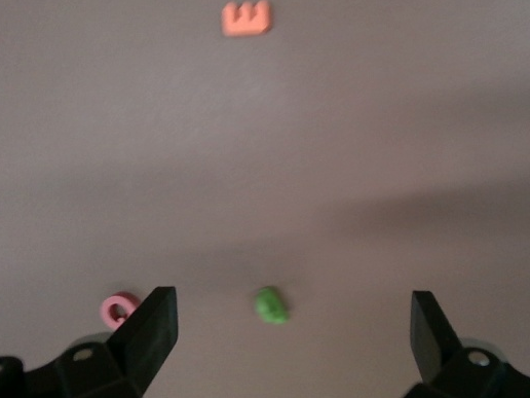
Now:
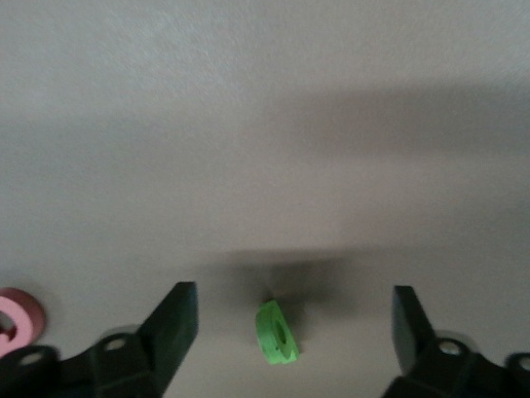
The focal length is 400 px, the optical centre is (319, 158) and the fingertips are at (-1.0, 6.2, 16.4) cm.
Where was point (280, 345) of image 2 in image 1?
[271, 311]
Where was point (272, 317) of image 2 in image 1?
[265, 296]
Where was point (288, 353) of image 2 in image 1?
[277, 316]
